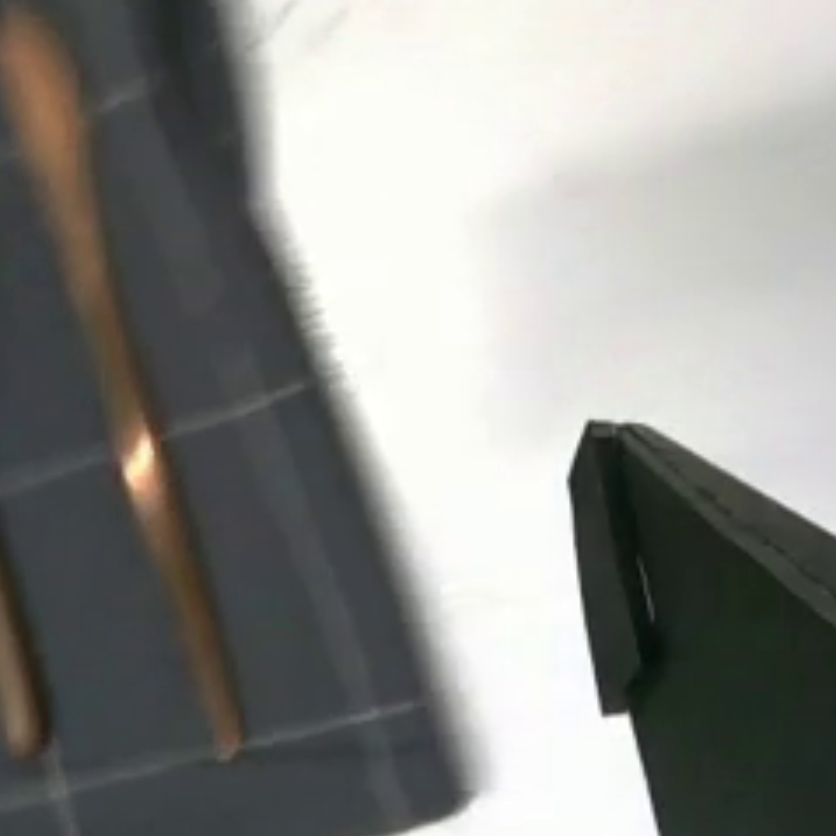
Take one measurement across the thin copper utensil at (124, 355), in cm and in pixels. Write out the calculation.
True span ≈ 20.7 cm
Edges: (12, 5), (244, 731)
Span in pixels = √((244 − 12)² + (731 − 5)²) = 762 px
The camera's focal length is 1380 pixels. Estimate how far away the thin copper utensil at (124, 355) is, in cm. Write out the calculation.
Distance = focal length × true span ÷ span in pixels = 1380 × 20.7 ÷ 762 = 37.5 cm
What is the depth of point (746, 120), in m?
0.334
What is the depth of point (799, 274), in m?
0.333
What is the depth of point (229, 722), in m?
0.373
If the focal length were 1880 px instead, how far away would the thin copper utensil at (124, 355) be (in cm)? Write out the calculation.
Distance = focal length × true span ÷ span in pixels = 1880 × 20.7 ÷ 762 = 51.1 cm
